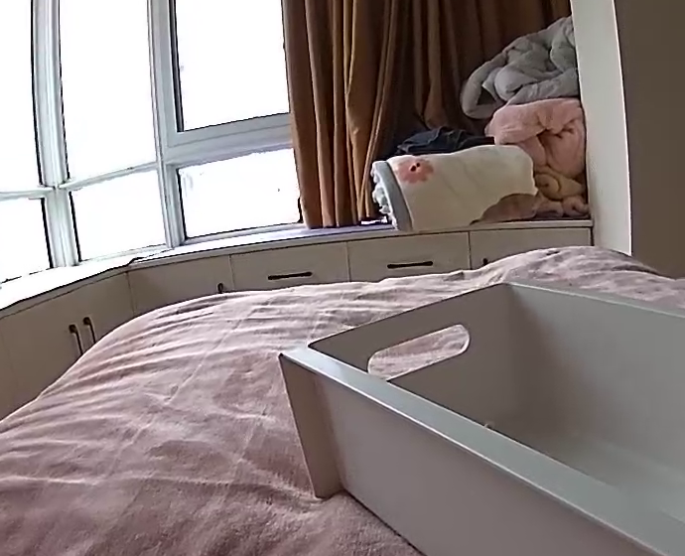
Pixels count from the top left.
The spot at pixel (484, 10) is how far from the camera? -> Approx. 2168 mm
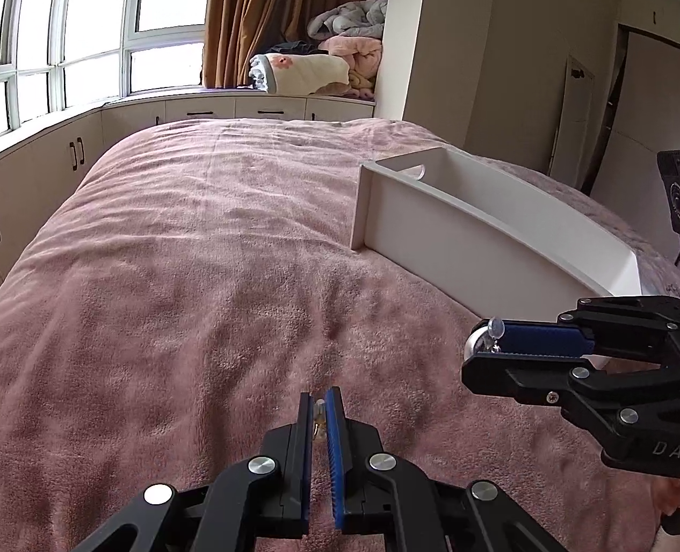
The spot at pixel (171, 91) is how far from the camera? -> Approx. 1669 mm
